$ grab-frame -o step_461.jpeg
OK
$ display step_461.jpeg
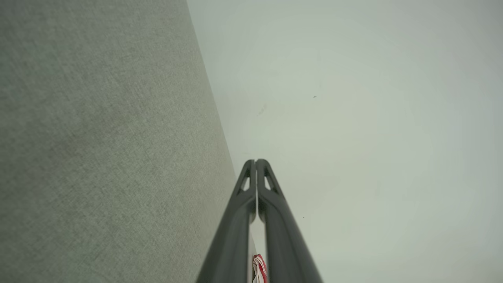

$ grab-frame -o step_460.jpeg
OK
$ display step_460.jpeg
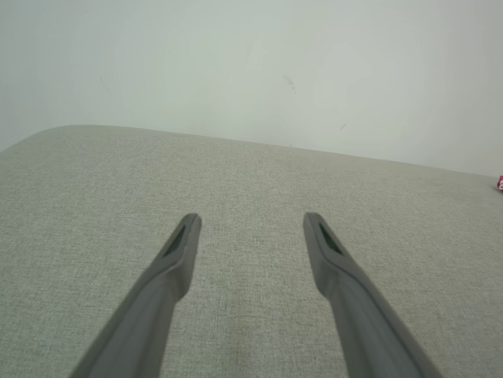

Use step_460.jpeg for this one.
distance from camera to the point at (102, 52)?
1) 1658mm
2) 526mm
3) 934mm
2
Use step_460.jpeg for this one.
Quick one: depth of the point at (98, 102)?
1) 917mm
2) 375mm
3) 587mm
3
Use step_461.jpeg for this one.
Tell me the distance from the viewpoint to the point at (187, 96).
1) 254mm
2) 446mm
1
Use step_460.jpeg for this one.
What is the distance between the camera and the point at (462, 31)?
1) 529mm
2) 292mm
1
